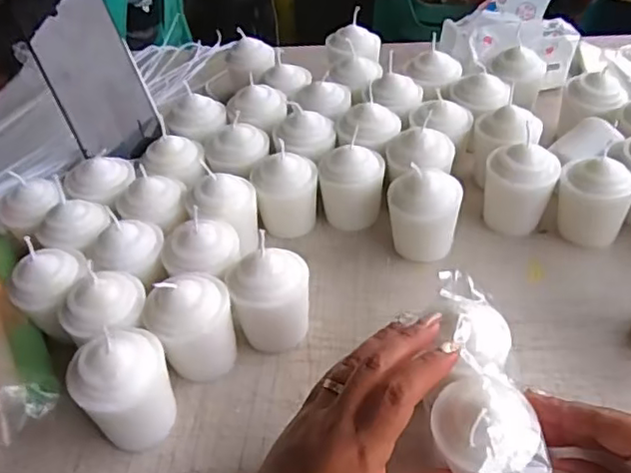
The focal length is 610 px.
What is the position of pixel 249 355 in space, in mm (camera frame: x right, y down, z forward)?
(-50, 89, 452)

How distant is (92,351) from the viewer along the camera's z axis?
363 millimetres

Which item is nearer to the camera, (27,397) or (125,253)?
(27,397)

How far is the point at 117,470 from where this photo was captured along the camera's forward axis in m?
0.392

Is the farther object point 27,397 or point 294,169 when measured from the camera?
point 294,169

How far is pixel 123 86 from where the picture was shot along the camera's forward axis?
558 millimetres

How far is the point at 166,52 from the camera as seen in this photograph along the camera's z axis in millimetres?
782

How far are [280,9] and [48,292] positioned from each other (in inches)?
76.44

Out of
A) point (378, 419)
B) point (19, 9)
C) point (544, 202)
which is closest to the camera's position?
point (378, 419)

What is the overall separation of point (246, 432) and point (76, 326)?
132mm

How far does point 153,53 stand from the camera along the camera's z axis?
771 mm

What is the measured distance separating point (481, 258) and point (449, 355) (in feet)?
0.636

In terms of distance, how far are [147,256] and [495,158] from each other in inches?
11.31

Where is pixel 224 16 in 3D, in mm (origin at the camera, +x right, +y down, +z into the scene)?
(-276, -665, 1832)

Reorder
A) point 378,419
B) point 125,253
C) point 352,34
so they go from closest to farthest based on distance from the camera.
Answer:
point 378,419
point 125,253
point 352,34

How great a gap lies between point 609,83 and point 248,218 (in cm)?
35.7

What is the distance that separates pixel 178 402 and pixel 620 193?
1.213 ft

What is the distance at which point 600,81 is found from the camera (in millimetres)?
563

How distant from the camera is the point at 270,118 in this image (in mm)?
573

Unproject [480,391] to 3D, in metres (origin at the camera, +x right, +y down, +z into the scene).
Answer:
(0.091, 0.085, 0.334)

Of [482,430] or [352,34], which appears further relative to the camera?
[352,34]

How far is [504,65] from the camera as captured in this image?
59.9 centimetres

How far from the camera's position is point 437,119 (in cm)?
54.6
